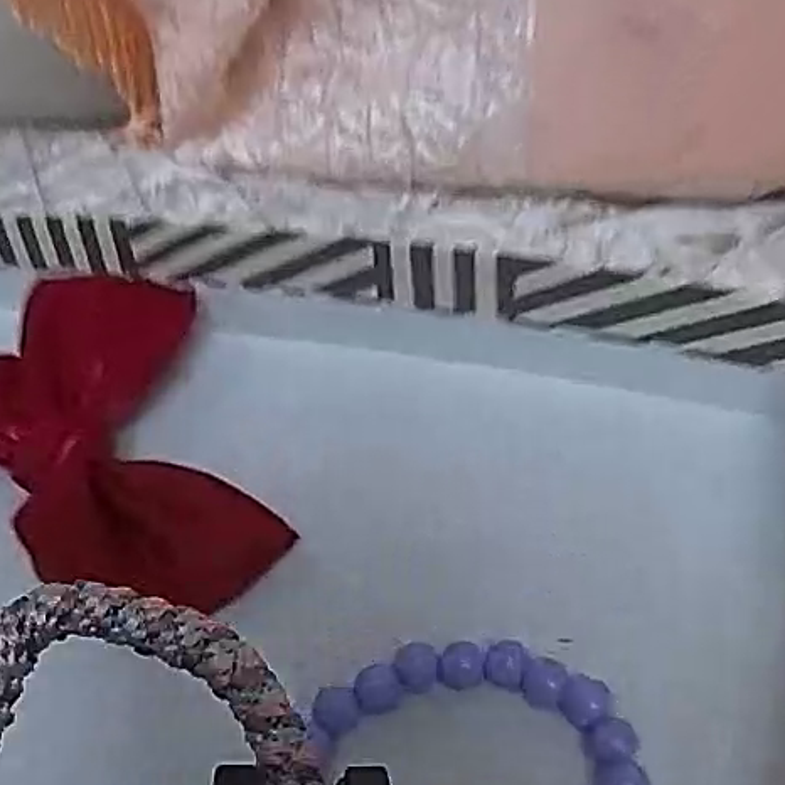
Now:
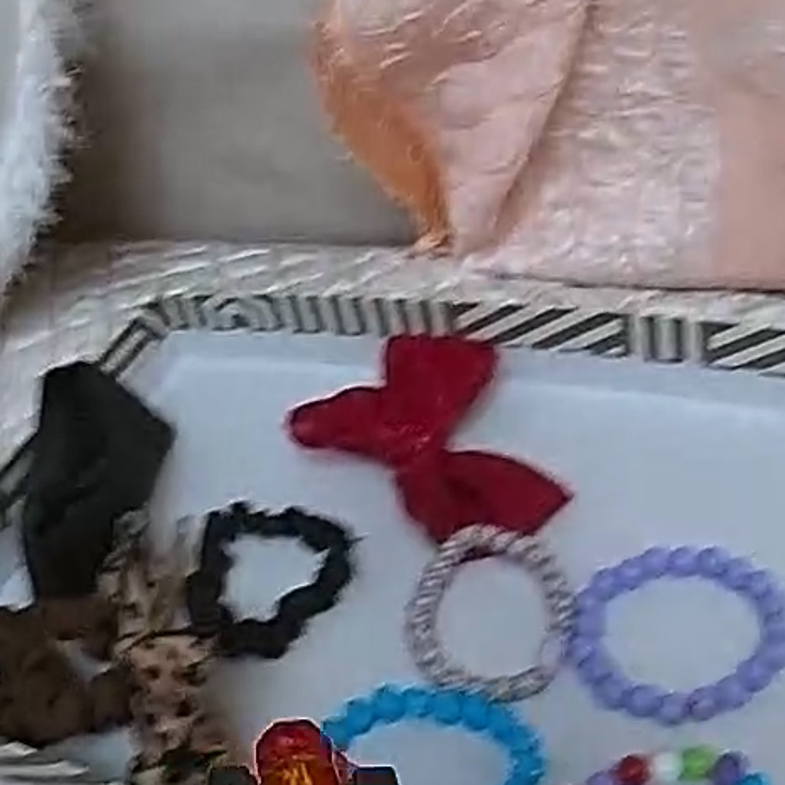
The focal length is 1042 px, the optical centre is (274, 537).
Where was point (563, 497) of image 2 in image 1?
[276, 531]
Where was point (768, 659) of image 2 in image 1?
out of view
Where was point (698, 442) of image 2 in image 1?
[489, 440]
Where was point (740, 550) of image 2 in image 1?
[552, 640]
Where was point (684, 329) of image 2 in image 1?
[473, 266]
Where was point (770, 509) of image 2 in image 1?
[600, 561]
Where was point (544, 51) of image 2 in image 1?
out of view
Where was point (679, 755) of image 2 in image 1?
out of view
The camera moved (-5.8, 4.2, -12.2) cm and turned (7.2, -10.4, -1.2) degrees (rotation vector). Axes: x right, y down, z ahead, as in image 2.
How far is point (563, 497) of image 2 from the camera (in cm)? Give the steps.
Match in image 1: (276, 531)
Lens distortion: too large to triangulate
Depth ≈ 34.4 cm
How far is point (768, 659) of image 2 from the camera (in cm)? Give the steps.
Match in image 1: out of view, so can't triangulate
Depth ≈ 27.8 cm
